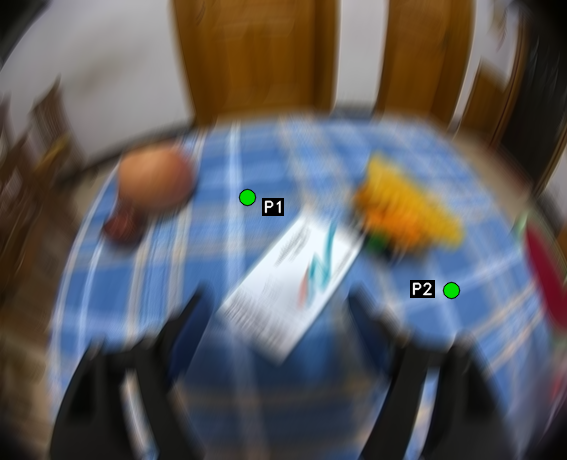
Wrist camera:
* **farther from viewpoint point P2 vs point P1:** Point P1
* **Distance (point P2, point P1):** 19.5cm
